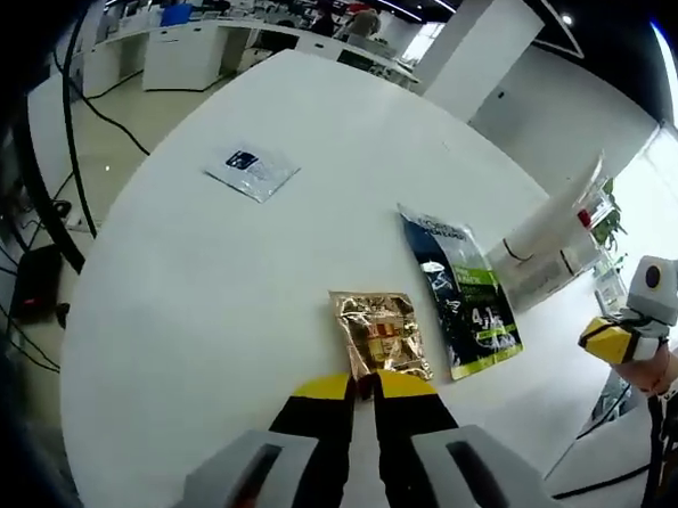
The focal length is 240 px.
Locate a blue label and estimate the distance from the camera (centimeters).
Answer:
[252,169], 18.1 centimeters

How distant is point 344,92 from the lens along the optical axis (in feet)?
1.331

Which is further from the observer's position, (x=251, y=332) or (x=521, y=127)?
(x=521, y=127)

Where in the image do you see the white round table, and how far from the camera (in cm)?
(212, 293), 11.6 cm

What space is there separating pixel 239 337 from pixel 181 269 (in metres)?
0.052

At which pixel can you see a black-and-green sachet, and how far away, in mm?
(463, 293), 180 mm

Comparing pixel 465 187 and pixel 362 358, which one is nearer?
pixel 362 358

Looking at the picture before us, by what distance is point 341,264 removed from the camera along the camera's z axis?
6.22 inches

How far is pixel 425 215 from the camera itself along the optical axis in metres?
0.226

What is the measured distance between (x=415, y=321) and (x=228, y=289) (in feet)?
0.347

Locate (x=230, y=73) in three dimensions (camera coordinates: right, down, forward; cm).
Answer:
(-132.2, -211.3, 202.1)

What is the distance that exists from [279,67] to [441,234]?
495 mm

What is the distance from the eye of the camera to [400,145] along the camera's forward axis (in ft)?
1.067

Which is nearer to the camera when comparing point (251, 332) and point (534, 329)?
point (251, 332)

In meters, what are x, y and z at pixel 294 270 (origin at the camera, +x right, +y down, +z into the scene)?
(-0.027, 0.010, 0.143)

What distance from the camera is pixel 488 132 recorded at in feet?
7.861

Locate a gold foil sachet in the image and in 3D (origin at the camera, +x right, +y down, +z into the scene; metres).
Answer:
[377,337], at (0.019, 0.043, 0.117)

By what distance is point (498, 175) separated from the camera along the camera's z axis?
51.8cm

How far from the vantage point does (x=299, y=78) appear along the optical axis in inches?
15.00

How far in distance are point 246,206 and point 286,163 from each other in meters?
0.066

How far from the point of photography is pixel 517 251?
20.2 cm
